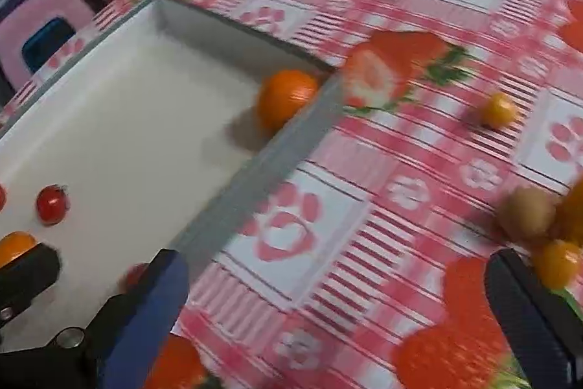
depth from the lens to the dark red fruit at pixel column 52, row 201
8.0 in
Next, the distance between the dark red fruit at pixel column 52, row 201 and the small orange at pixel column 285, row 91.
6.5 in
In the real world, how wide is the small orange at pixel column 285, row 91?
1.4 in
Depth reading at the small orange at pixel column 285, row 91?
8.0 in
